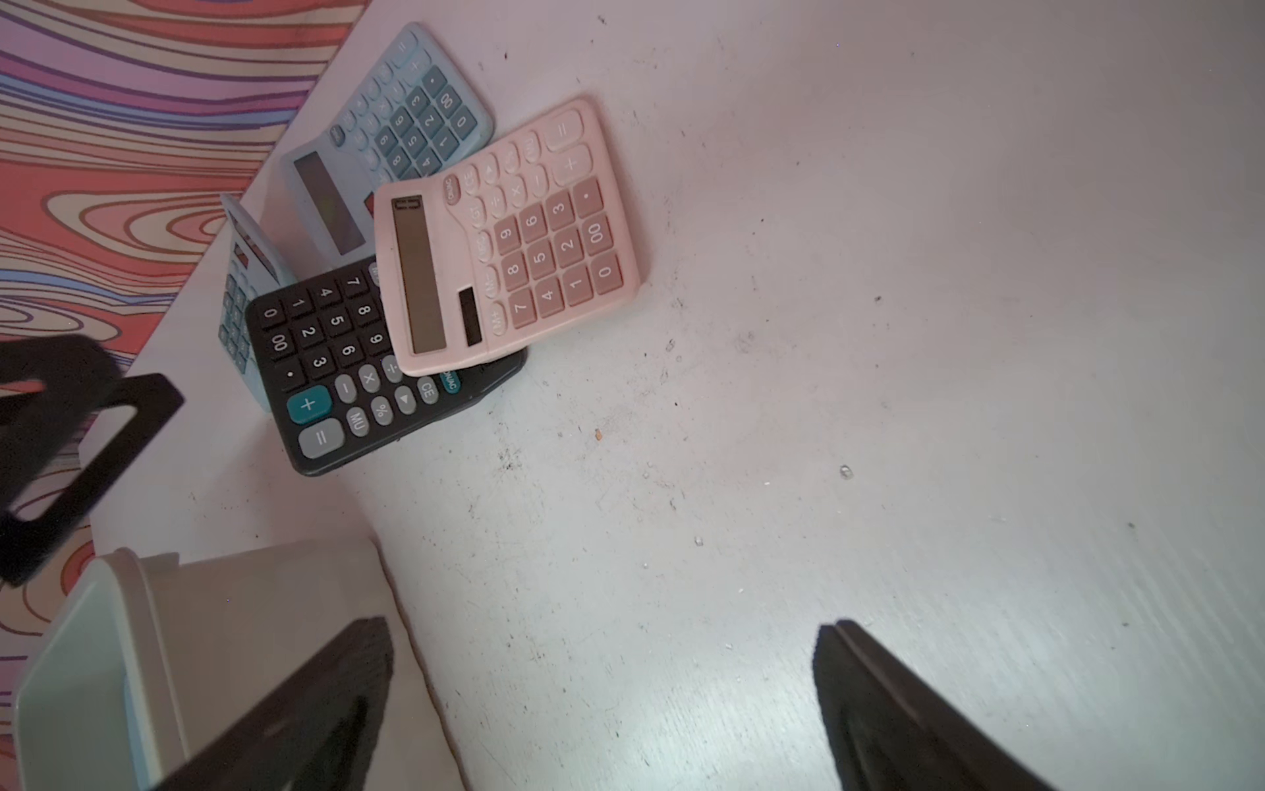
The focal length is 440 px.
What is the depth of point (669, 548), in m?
0.240
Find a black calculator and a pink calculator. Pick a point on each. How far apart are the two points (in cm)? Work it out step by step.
Black calculator: at (344, 402), depth ≈ 27.4 cm
Pink calculator: at (507, 259), depth ≈ 26.2 cm
Difference across the image ≈ 13.0 cm
Depth difference = 27.4 - 26.2 = 1.2 cm
Total distance = √(difference across the image² + depth difference²) = √(13.0² + 1.2²) = 13.1 cm
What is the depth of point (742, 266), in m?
0.225
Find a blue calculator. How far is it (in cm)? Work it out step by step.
Position in the image: (410, 124)
Opposite edges: (303, 223), (459, 72)
Size in pixels = √((459 - 303)² + (223 - 72)²) = 217 px
True size ≈ 15.5 cm
Depth = focal length · true size / size in pixels = 440 · 15.5 / 217 = 31.4 cm
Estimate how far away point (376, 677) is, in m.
0.092
